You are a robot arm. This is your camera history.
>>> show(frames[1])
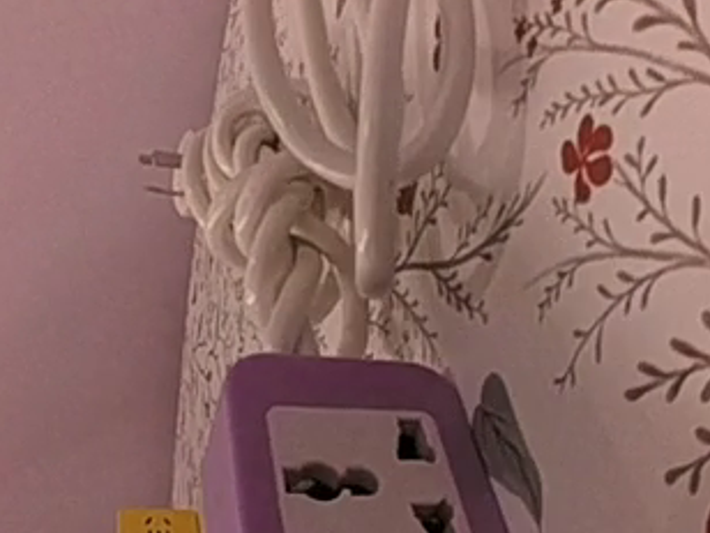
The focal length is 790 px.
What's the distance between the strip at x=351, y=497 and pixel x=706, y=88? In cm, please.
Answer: about 8 cm
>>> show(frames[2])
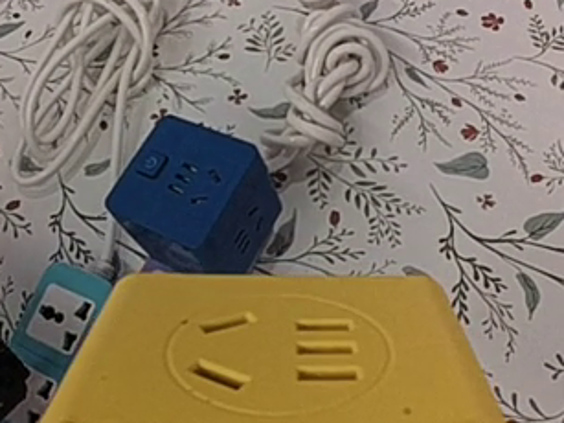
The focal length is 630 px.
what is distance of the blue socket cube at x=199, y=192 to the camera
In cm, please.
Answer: about 29 cm
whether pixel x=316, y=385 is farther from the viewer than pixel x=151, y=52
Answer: no
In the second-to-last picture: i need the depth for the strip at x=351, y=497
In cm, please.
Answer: about 13 cm
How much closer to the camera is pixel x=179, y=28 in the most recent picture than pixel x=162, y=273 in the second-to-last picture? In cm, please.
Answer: 28 cm
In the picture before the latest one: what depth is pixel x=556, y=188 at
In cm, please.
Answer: about 13 cm
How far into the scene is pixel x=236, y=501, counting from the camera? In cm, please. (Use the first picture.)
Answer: about 12 cm
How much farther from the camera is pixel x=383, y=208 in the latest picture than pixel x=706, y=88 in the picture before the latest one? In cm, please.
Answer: 28 cm
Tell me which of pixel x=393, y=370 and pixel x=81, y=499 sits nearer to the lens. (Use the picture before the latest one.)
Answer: pixel x=393, y=370
